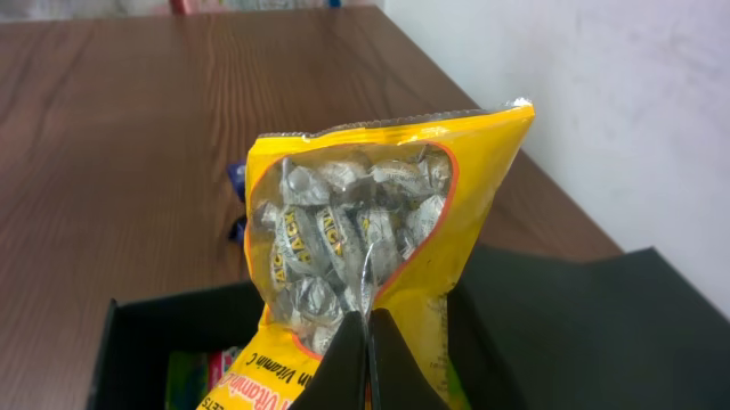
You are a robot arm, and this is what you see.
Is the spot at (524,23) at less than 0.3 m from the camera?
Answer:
No
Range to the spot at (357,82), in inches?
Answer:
It's 21.4 in away.
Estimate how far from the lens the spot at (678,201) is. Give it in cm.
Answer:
Its depth is about 31.8 cm.
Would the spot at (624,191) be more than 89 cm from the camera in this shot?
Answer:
No
